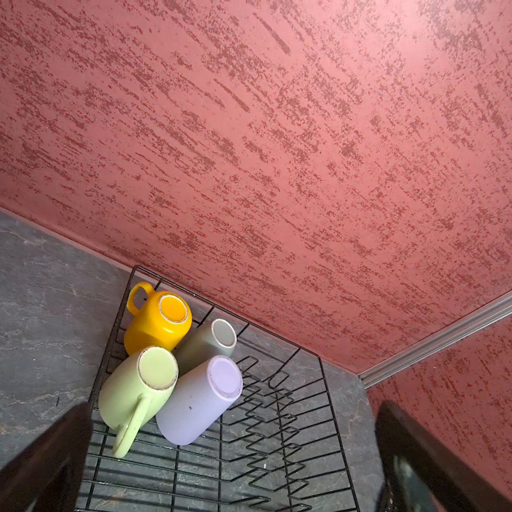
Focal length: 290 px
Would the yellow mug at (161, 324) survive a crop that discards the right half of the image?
Yes
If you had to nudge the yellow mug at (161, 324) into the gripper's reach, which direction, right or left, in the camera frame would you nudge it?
Right
